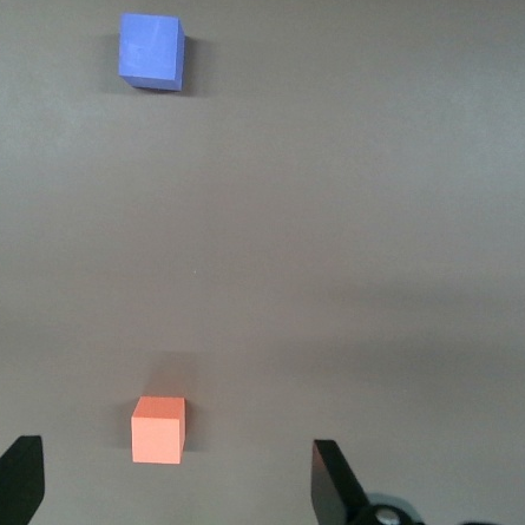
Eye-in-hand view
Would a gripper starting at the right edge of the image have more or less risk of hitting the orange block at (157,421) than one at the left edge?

less

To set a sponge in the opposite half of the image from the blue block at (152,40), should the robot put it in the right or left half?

right

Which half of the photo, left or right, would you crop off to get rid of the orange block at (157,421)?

left

